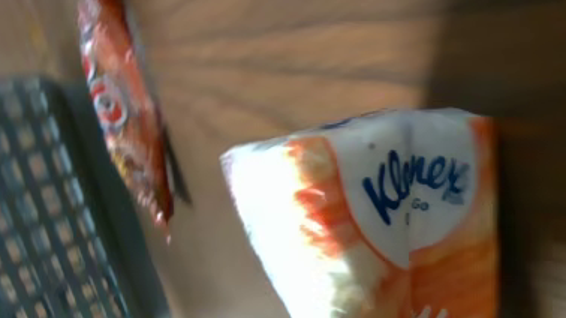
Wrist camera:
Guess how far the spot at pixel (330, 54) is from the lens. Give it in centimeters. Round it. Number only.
14
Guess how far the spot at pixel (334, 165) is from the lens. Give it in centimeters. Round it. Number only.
7
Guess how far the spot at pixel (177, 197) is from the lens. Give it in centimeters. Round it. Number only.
38
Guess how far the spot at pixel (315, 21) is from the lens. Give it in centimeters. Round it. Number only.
14
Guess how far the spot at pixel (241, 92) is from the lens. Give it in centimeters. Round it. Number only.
20
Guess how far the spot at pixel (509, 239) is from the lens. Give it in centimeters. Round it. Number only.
10
